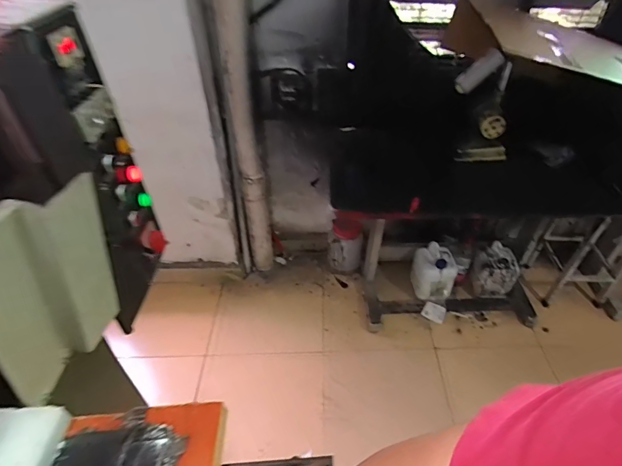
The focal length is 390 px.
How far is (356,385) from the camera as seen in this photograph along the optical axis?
5.306 ft

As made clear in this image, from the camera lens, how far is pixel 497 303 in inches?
73.90

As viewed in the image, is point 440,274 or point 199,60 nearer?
point 199,60

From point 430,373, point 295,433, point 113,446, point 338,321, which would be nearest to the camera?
point 113,446

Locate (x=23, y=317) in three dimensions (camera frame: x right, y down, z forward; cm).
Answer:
(-34.6, 10.3, 51.2)

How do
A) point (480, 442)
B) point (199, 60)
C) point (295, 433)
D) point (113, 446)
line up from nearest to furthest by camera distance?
point (480, 442), point (113, 446), point (199, 60), point (295, 433)

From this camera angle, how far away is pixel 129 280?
0.743m

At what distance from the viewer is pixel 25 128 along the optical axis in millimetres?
526

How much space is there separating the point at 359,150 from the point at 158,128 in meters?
0.780

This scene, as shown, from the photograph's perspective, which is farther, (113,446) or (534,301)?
(534,301)

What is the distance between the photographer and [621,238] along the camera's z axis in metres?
1.780

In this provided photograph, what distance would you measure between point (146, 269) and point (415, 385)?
1276 millimetres

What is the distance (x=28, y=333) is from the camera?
0.527 metres

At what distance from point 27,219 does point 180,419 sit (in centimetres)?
29.4

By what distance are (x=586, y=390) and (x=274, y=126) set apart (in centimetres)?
157.3

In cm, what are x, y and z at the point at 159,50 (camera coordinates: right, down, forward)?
(-49.5, -60.4, 134.7)

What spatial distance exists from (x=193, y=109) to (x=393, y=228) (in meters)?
1.283

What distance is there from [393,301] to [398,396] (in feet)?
1.549

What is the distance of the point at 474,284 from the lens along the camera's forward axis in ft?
6.323

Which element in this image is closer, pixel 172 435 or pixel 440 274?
pixel 172 435

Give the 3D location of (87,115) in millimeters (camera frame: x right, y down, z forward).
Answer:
(-335, -179, 630)

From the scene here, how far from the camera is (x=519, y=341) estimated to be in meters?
1.735

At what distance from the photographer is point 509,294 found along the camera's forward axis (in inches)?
74.56
